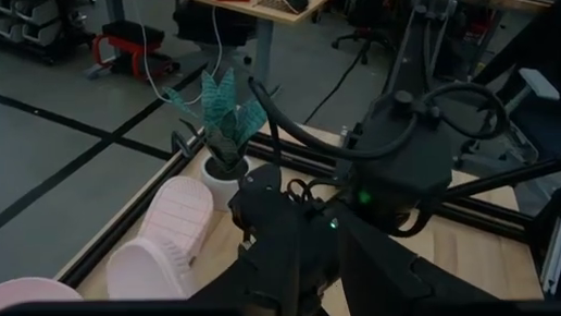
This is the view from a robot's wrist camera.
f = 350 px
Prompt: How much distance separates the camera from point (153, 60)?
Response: 2.79 m

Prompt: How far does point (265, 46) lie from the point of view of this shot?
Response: 2.42 m

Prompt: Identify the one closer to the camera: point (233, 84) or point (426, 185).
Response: point (426, 185)

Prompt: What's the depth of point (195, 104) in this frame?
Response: 2.55 m

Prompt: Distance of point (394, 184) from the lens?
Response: 0.23 m

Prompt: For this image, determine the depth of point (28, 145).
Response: 2.04 m

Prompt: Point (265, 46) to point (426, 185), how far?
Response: 2.33 m

